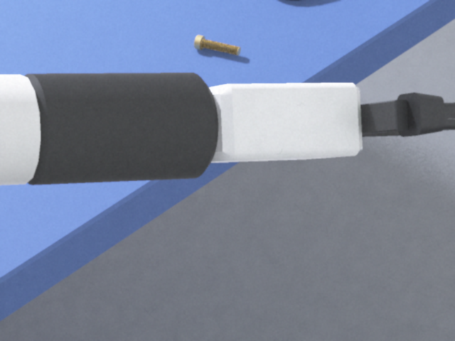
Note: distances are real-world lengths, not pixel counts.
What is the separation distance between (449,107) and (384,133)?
57mm

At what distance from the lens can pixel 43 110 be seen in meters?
0.548

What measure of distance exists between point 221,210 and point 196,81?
151.6 cm

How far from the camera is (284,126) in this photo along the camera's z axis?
58.6cm

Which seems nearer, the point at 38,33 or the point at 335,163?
the point at 38,33

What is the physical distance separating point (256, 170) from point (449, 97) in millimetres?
340

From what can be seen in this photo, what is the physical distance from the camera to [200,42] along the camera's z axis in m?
0.938

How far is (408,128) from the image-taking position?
1.922ft

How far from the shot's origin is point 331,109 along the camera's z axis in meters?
0.596

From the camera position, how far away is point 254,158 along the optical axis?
0.583m

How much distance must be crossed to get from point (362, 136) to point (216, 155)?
96mm

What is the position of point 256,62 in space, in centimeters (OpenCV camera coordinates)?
(1.8, -6.9, 93.3)

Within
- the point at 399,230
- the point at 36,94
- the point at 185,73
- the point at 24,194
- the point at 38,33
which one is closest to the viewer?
the point at 36,94

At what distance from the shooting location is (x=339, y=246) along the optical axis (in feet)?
6.667

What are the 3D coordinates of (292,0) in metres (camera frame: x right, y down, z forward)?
(0.043, -0.113, 0.982)

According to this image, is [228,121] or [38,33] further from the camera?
[38,33]

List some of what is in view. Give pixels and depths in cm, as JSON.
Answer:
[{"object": "bolt", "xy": [215, 45], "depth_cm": 93.7}]

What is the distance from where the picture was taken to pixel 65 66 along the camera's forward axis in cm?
93.7
